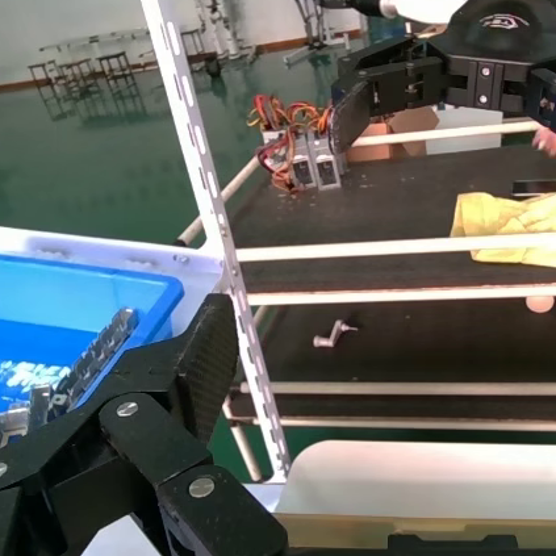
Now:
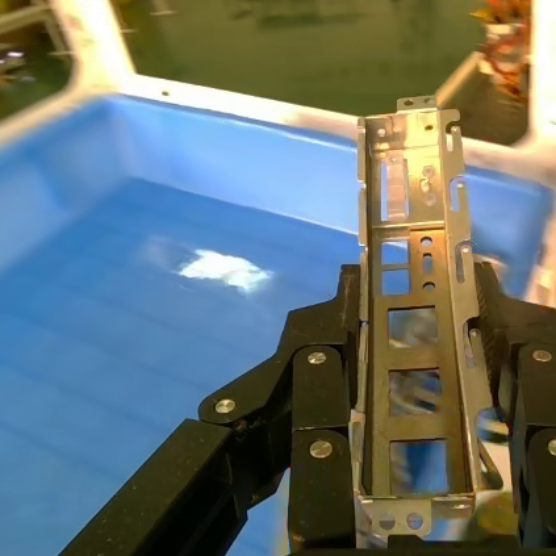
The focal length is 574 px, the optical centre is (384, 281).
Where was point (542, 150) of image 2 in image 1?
[211, 249]
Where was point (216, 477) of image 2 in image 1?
on the gripper
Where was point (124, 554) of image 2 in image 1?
on the gripper
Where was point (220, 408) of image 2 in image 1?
on the gripper
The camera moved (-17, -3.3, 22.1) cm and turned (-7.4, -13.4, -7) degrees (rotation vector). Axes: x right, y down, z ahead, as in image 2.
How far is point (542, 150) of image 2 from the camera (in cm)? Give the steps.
In image 1: (211, 249)
Lens distortion: small
With the camera's turn undone = (211, 249) rotated by (7.4, 13.4, 7) degrees = (358, 164)
Shift in x = 358 - 542 = -184 px
Pixels from centre = 358 - 384 = -26 px
Depth = (focal length × move right - pixels from centre × move ahead) / shift = (574 × (-17) - (-26) × 22.1) / (-184) = (-9758 - (-574.6)) / (-184) = -9183.4 / (-184) = 49.9 cm
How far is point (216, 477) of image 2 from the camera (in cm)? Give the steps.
In image 1: it moves with the camera, so can't triangulate
Depth by eye ≈ 9.6 cm
